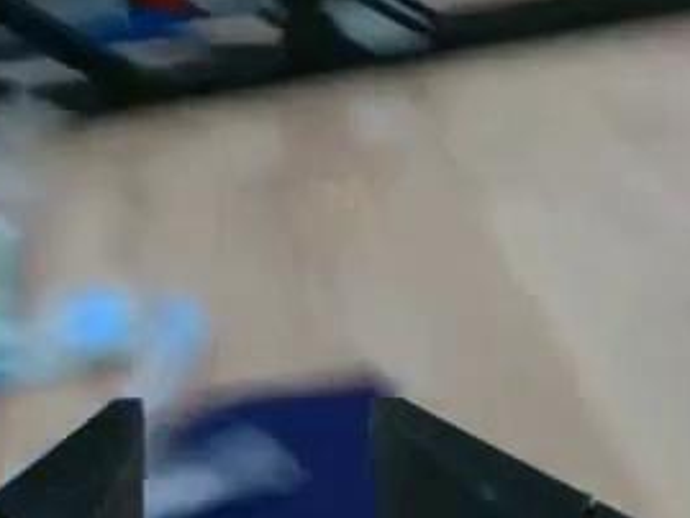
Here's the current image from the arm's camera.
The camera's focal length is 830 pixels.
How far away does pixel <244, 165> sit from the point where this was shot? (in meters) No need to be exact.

Its depth is about 0.53 m.

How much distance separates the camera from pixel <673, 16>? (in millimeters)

The camera is 652 mm from pixel <673, 16>.

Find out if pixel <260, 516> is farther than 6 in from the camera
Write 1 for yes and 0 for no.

1

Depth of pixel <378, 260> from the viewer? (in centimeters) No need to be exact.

Looks like 42 cm.

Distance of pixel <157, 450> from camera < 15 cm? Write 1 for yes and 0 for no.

0

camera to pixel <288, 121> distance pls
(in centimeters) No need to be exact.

It's roughly 58 cm from the lens.

